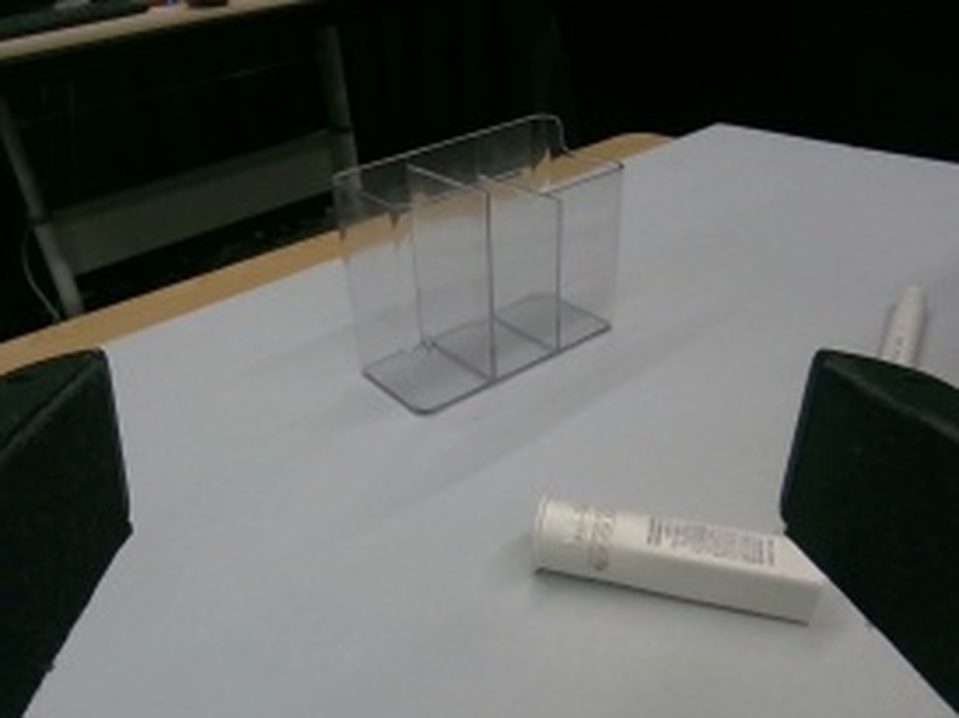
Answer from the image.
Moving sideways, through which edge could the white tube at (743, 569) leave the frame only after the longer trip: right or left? left
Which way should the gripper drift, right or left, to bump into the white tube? right
